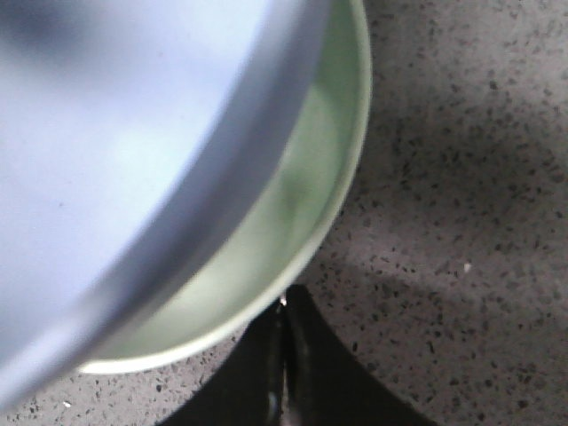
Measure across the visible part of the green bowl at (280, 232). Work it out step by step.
Actual span ≈ 8.2 cm
Edge pixels: (158, 366), (370, 61)
Span in the image = √((370 - 158)² + (366 - 61)²) = 371 px
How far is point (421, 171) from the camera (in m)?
0.143
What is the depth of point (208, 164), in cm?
9.0
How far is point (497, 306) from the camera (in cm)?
13.3
